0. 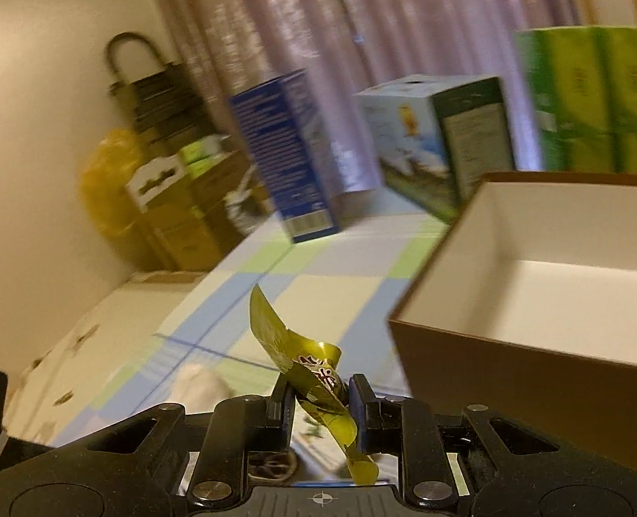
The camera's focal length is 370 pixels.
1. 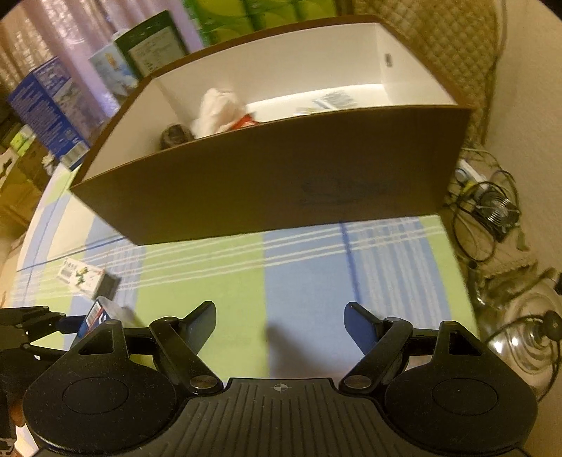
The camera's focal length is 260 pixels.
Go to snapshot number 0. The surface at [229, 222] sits 1.37m from the camera.
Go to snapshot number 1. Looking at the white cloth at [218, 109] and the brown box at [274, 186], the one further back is the white cloth.
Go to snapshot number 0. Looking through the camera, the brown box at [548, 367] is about 0.17m away.
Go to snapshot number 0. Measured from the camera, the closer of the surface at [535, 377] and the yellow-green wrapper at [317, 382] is the yellow-green wrapper at [317, 382].
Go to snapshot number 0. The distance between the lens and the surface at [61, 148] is 1.41m.
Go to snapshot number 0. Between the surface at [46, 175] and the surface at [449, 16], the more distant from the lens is the surface at [46, 175].
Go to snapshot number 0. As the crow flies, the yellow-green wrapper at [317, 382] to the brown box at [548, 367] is 0.14m.
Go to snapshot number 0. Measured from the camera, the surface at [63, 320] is 1.47m away.
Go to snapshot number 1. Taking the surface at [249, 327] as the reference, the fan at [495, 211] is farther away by 0.27m.
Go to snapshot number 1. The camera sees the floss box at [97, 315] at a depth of 0.21m.
